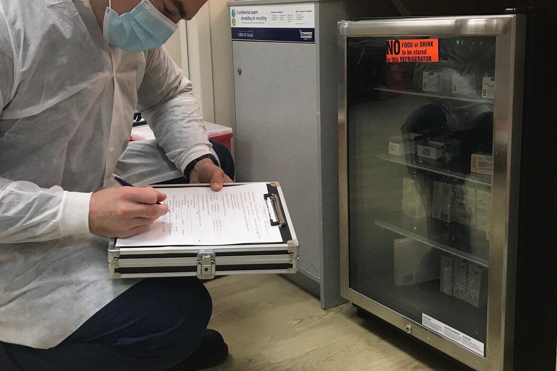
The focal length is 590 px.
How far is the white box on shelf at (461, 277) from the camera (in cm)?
147.0
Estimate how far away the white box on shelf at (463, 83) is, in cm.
134.4
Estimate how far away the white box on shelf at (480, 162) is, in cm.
131.1
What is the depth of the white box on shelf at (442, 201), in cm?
149.7
